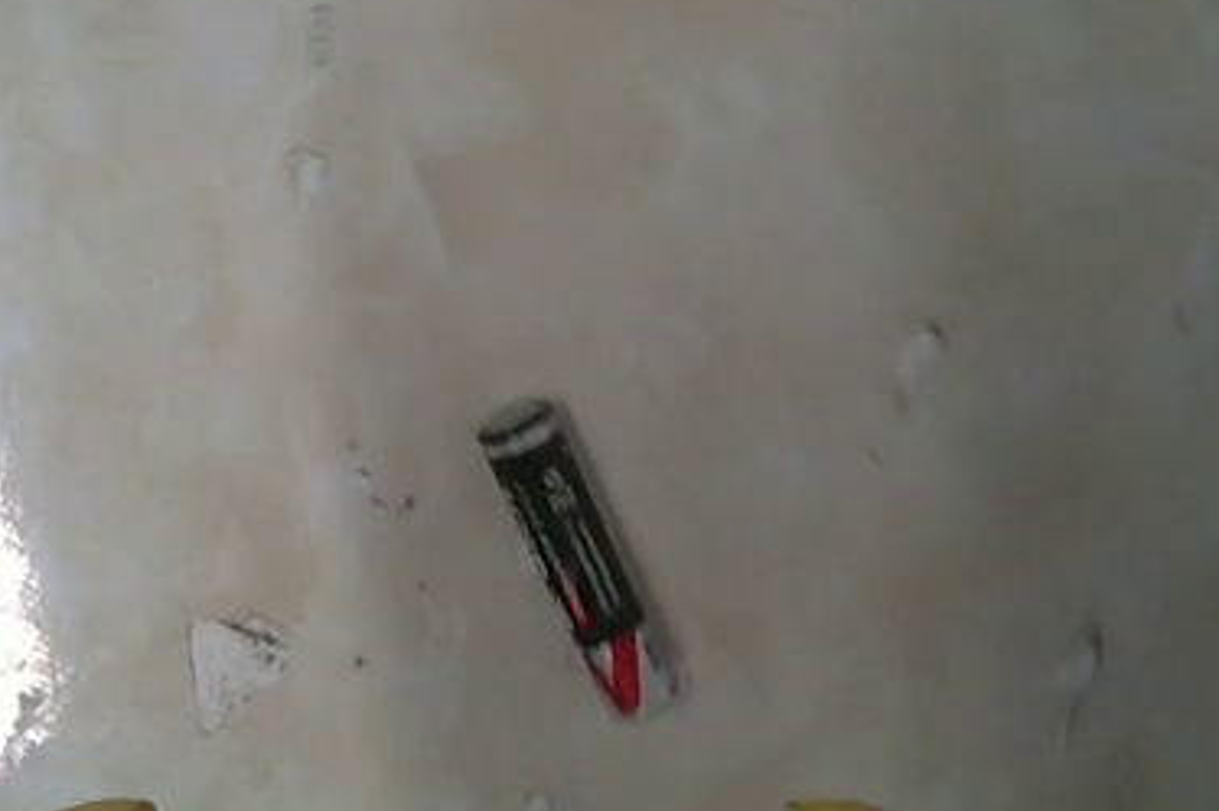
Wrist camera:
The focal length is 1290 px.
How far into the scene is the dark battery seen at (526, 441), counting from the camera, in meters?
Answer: 0.158 meters.
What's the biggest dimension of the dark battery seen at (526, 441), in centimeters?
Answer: 4.5 centimeters.
